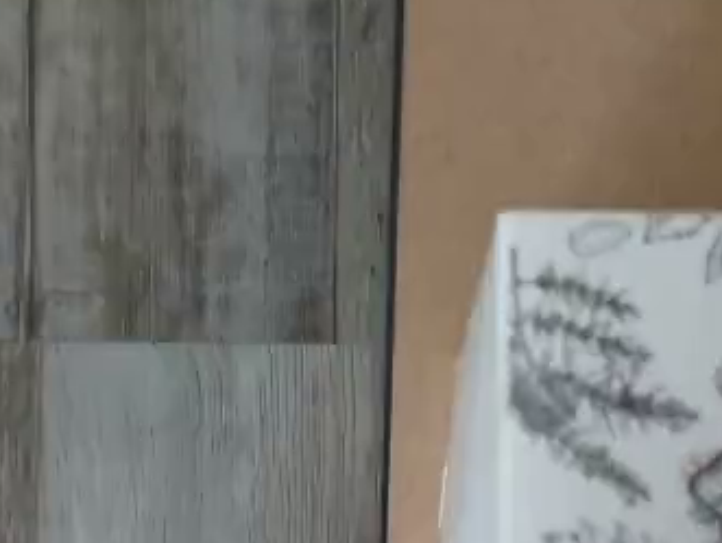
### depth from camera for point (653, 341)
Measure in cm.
11.3 cm

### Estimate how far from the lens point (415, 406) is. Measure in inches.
11.7 in

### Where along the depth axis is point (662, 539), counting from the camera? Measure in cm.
11.0 cm

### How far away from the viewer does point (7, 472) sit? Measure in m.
0.368 m

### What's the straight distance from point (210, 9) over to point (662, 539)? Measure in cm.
30.0 cm

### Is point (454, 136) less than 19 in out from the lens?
Yes

